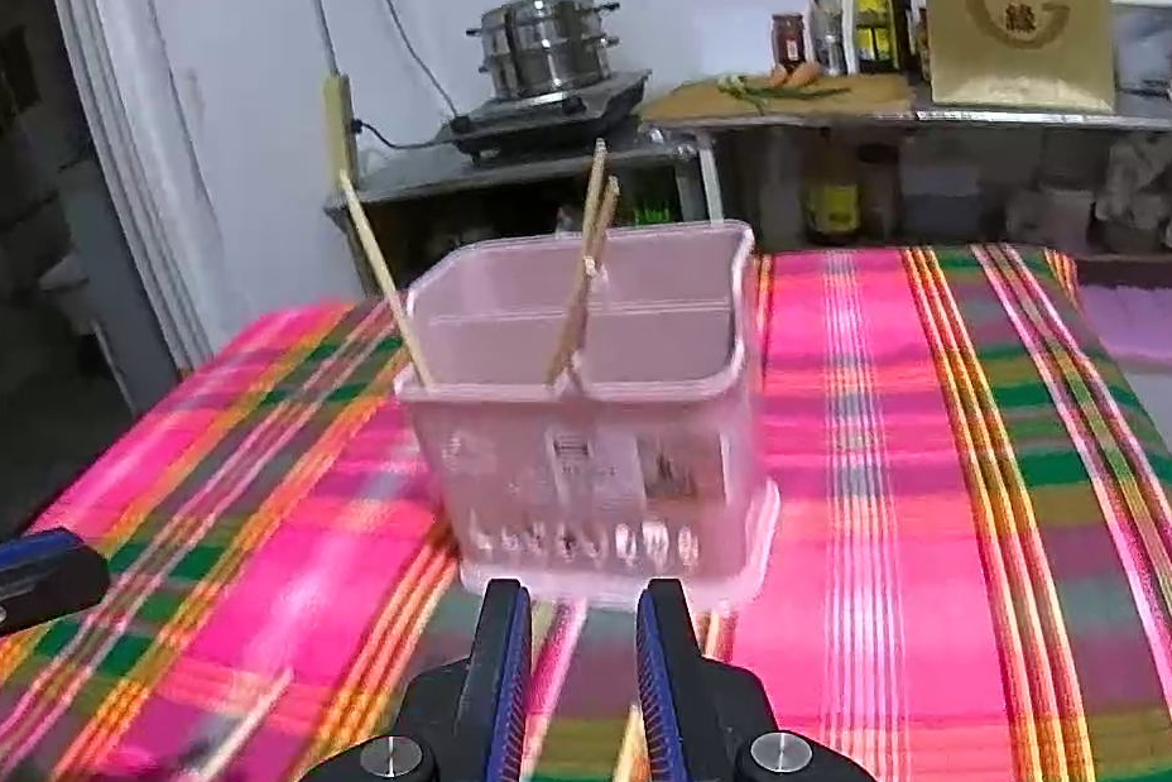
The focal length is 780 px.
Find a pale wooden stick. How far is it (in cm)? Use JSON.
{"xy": [417, 346], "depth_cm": 34.4}
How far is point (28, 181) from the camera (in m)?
2.465
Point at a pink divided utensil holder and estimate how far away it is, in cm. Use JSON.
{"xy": [606, 478], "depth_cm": 31.1}
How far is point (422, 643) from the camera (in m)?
0.345
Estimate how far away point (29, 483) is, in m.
2.251
